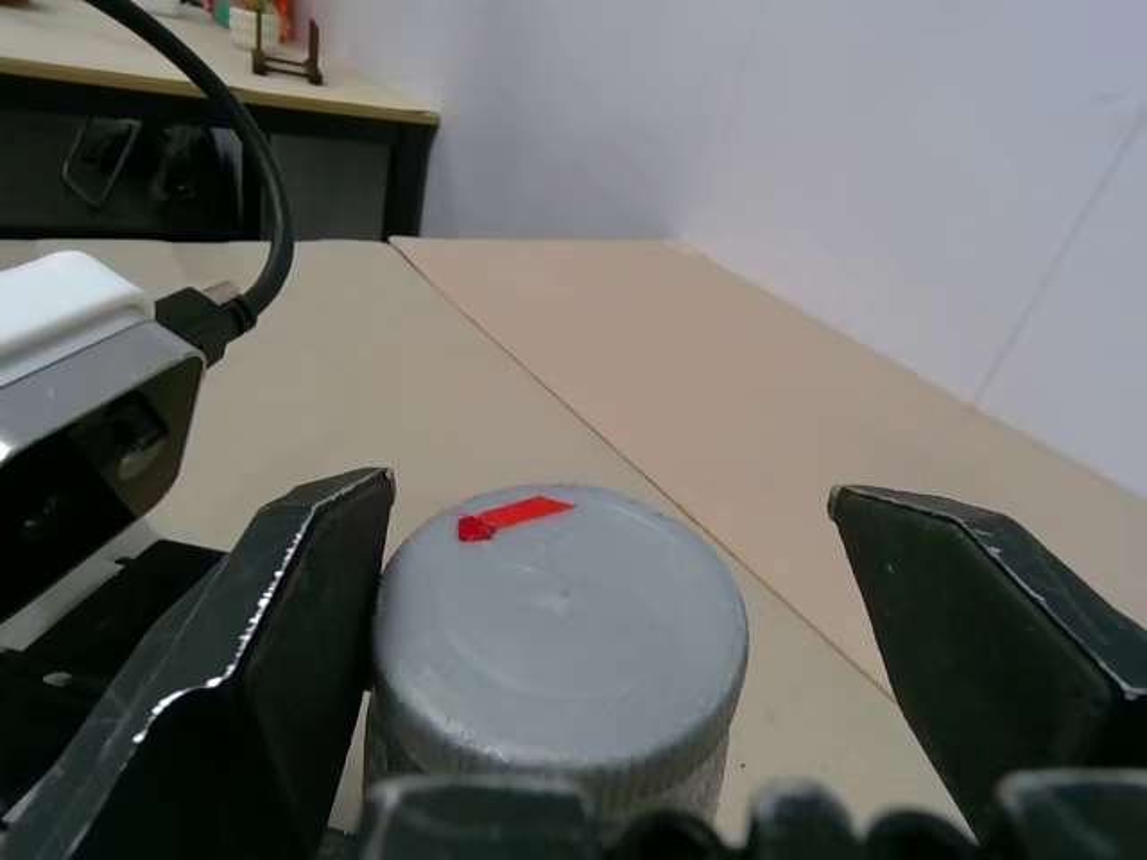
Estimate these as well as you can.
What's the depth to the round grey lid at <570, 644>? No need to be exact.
0.08 metres
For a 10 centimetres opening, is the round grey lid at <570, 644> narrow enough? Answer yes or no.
yes
